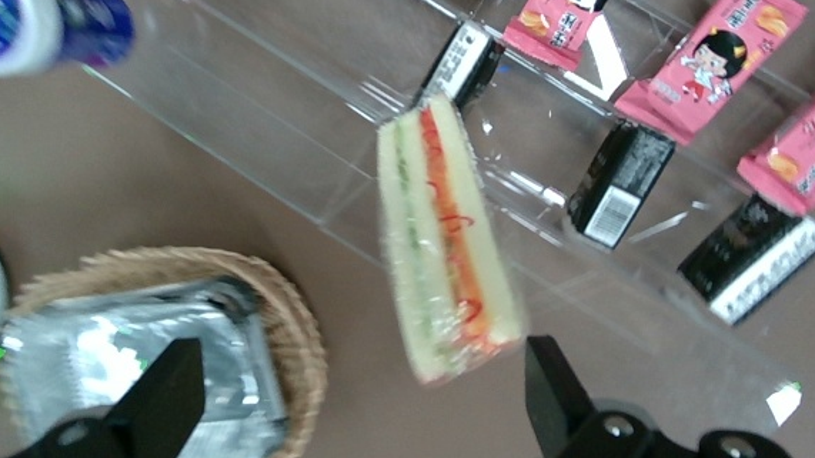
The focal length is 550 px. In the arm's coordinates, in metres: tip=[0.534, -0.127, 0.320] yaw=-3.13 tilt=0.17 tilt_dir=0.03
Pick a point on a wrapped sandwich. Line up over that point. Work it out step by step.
Wrapped sandwich: at (444, 238)
Where the gripper would land: (426, 232)
Gap right in the picture: about 0.009 m
Gap up in the picture: about -0.002 m
Picture right, in the arm's axes = (cos(yaw), sin(yaw)) = (cos(-3.13), sin(-3.13)) = (-1.000, -0.012)
Picture up, in the arm's axes = (-sin(yaw), cos(yaw)) = (0.012, -1.000)
Move = gap right * picture right + gap up * picture up = 0.009 * (-1.000, -0.012) + (-0.002) * (0.012, -1.000) = (-0.009, 0.002) m
Target = tip + move = (0.534, -0.127) + (-0.009, 0.002) = (0.525, -0.125) m
Length of the move = sqrt((-0.009)^2 + 0.002^2) = 0.009 m
Already lined up (within 0.02 m)? 0.009 < 0.02, so yes
